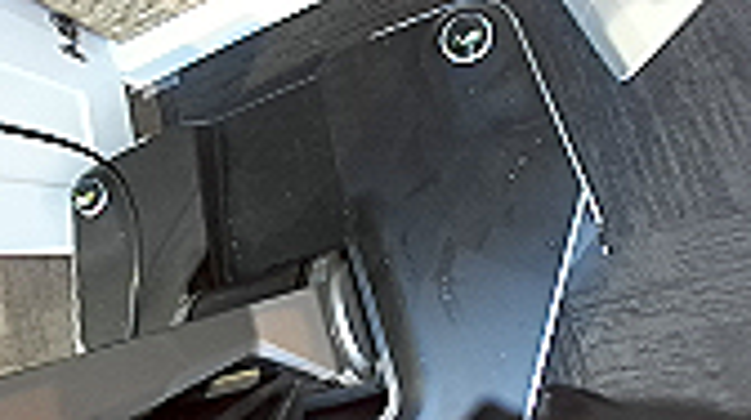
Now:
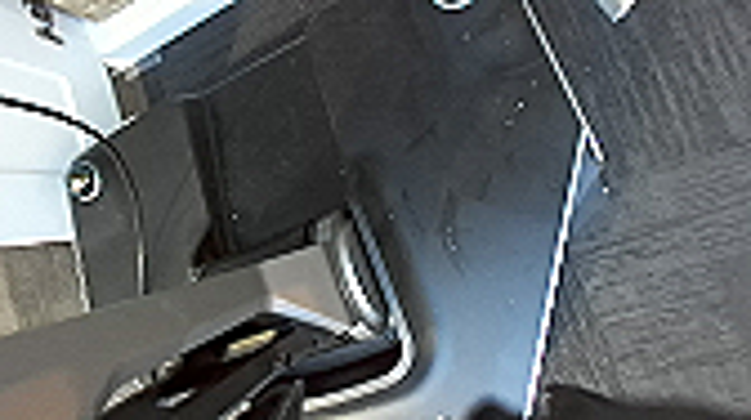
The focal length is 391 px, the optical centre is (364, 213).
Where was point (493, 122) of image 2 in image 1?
[496, 175]
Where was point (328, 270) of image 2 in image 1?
[319, 314]
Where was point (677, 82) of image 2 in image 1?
[681, 145]
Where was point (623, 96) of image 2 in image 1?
[627, 154]
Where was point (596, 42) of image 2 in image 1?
[602, 100]
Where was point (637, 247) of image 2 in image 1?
[635, 306]
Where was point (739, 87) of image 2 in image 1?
[743, 154]
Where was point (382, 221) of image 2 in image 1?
[377, 264]
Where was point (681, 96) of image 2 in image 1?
[684, 158]
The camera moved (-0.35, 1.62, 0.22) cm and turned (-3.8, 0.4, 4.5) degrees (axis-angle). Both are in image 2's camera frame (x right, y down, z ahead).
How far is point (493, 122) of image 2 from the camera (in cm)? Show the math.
Match in image 1: (496, 175)
Lens distortion: small
Corrected for the turn = (496, 175) rotated by (3.8, -0.4, -4.5) degrees = (490, 139)
Shift in y = 139 - 122 = 17 px
Pixels from centre = 139 - 213 = -74 px
Depth = (focal length × move down - pixels from centre × move ahead) / shift = (391 × 1.62 - (-74) × 0.22) / 17 = (633.42 - (-16.28)) / 17 = 649.7 / 17 = 38.2 cm
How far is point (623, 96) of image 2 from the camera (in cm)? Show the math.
Match in image 1: (627, 154)
Lens distortion: small
Corrected for the turn = (627, 154) rotated by (3.8, -0.4, -4.5) degrees = (620, 107)
Shift in y = 107 - 96 = 11 px
Pixels from centre = 107 - 213 = -106 px
Depth = (focal length × move down - pixels from centre × move ahead) / shift = (391 × 1.62 - (-106) × 0.22) / 11 = (633.42 - (-23.32)) / 11 = 656.74 / 11 = 59.7 cm
